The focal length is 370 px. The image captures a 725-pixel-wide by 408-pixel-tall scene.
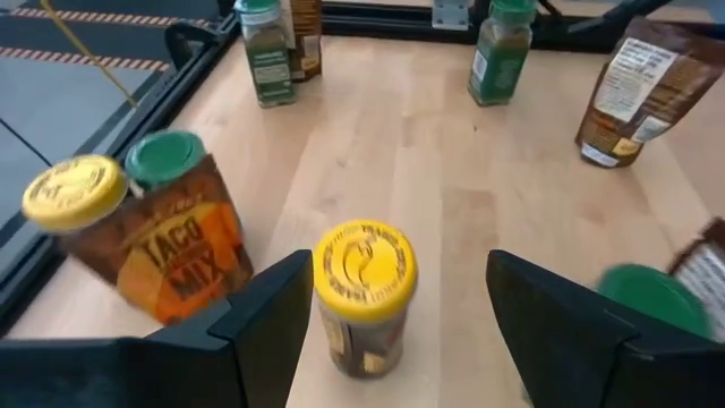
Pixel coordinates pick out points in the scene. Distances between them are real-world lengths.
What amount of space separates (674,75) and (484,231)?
0.201 metres

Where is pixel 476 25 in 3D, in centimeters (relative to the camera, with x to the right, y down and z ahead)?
(15.4, -25.3, 50.6)

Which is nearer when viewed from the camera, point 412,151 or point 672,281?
point 672,281

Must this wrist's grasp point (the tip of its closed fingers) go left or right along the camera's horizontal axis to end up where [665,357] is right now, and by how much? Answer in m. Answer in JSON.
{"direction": "right", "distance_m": 0.031}

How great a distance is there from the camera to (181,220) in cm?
20.8

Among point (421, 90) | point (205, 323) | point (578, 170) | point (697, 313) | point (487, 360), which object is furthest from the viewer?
point (421, 90)

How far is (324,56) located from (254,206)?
0.270m

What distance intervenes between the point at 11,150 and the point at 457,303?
7.010 ft

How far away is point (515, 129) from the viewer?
39.7 cm

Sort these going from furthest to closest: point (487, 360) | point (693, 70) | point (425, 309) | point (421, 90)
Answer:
point (421, 90)
point (693, 70)
point (425, 309)
point (487, 360)

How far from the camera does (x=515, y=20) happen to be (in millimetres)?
351

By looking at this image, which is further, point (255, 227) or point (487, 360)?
point (255, 227)

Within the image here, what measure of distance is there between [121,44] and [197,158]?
257.3 centimetres

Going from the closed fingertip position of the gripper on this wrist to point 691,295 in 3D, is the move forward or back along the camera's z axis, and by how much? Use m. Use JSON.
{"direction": "forward", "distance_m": 0.047}

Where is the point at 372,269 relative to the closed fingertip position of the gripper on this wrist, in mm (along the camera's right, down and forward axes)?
(-7, 9, 56)

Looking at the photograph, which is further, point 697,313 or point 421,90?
point 421,90

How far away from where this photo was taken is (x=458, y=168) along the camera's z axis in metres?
0.360

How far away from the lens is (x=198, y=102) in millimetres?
431

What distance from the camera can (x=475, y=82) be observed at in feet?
1.376

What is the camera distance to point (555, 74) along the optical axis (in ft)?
1.539

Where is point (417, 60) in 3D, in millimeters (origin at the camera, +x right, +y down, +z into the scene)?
(69, -197, 491)

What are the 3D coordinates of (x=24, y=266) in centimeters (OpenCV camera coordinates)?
(-25.2, 4.4, 26.9)

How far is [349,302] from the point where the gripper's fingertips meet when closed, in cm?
5.6

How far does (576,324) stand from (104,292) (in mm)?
314

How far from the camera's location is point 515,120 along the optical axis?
0.408 meters

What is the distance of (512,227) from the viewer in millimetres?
314

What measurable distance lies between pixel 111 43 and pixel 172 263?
2.637 meters
